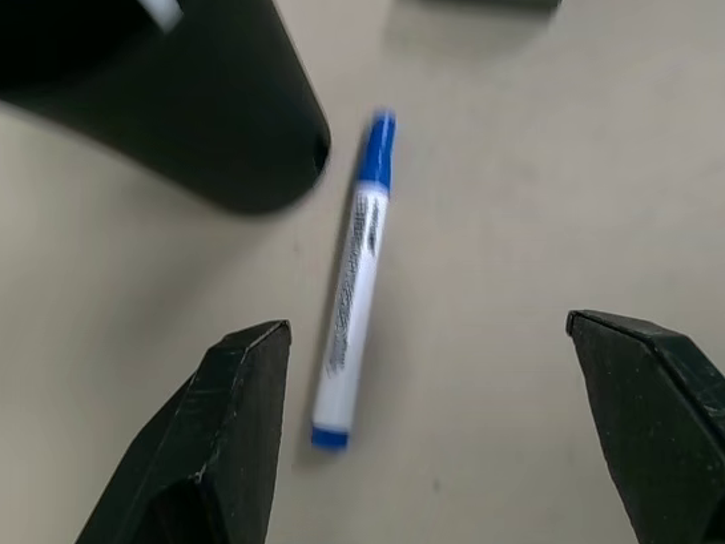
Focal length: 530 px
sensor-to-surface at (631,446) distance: 79 millimetres.
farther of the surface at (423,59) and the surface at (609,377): The surface at (423,59).
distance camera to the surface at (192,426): 66 millimetres.
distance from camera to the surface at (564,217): 190 millimetres.
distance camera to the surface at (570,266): 186 millimetres.
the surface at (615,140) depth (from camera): 191 millimetres.
